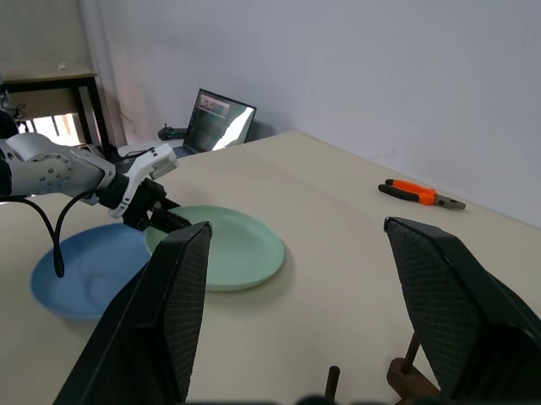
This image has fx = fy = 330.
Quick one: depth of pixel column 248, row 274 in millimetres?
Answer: 431
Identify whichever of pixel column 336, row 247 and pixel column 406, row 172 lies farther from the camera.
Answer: pixel column 406, row 172
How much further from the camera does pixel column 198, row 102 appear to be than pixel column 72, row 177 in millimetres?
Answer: 788
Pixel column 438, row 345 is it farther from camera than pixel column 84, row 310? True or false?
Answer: false
